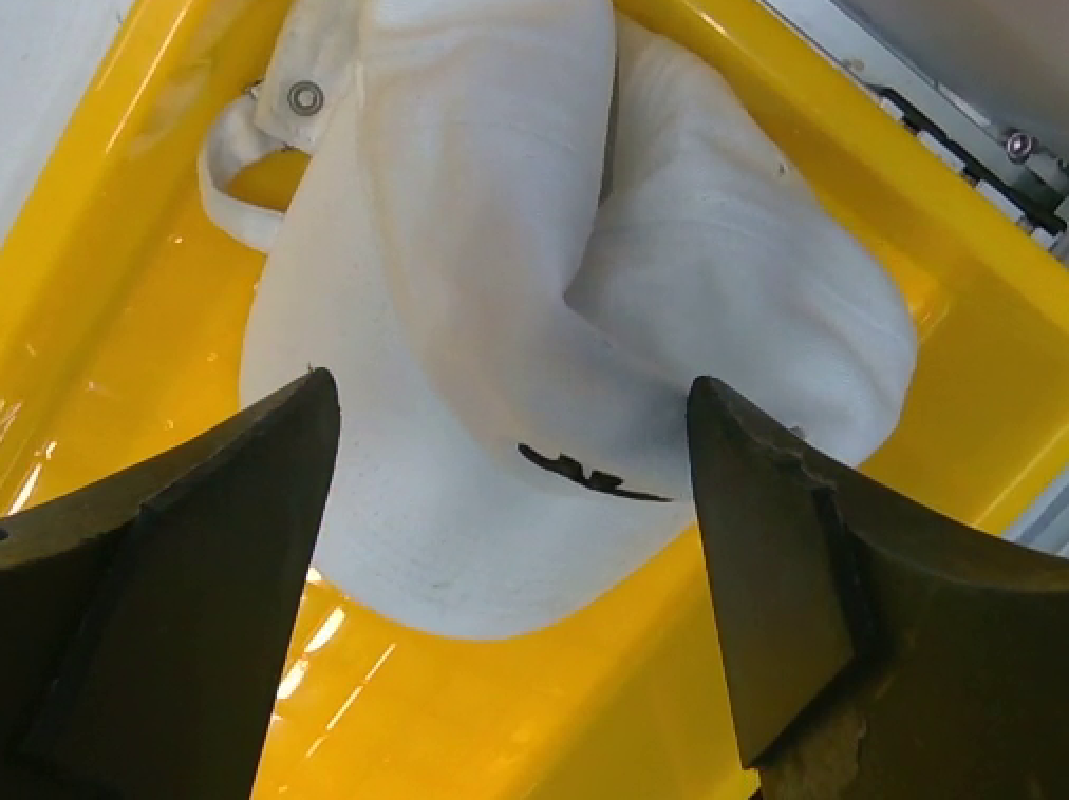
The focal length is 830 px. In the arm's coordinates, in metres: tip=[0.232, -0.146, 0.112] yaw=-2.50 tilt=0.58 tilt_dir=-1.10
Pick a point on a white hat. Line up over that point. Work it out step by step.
White hat: at (482, 315)
Spot straight below the gripper: (510, 396)
Gap right in the image ≈ -0.004 m
Gap up in the image ≈ 0.013 m
Image right, in the arm's axes = (cos(yaw), sin(yaw)) = (cos(-2.50), sin(-2.50)) = (-0.801, -0.598)
Image up, in the arm's axes = (-sin(yaw), cos(yaw)) = (0.598, -0.801)
Move = gap right * image right + gap up * image up = -0.004 * (-0.801, -0.598) + 0.013 * (0.598, -0.801) = (0.011, -0.008) m
Goal = tip + move = (0.232, -0.146) + (0.011, -0.008) = (0.243, -0.154) m
Distance to move = sqrt(0.011^2 + (-0.008)^2) = 0.014 m
Lined up to begin with (within 0.02 m)? 0.014 < 0.02, so yes
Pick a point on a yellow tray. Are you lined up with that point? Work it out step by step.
Yellow tray: at (123, 212)
Spot straight below the gripper: (510, 396)
Gap right in the image ≈ -0.086 m
Gap up in the image ≈ 0.022 m
Image right, in the arm's axes = (cos(yaw), sin(yaw)) = (cos(-2.50), sin(-2.50)) = (-0.801, -0.598)
Image up, in the arm's axes = (-sin(yaw), cos(yaw)) = (0.598, -0.801)
Move = gap right * image right + gap up * image up = -0.086 * (-0.801, -0.598) + 0.022 * (0.598, -0.801) = (0.082, 0.034) m
Goal = tip + move = (0.232, -0.146) + (0.082, 0.034) = (0.314, -0.112) m
Distance to move = sqrt(0.082^2 + 0.034^2) = 0.089 m
Lined up (within 0.02 m)? 0.089 >= 0.02, so no
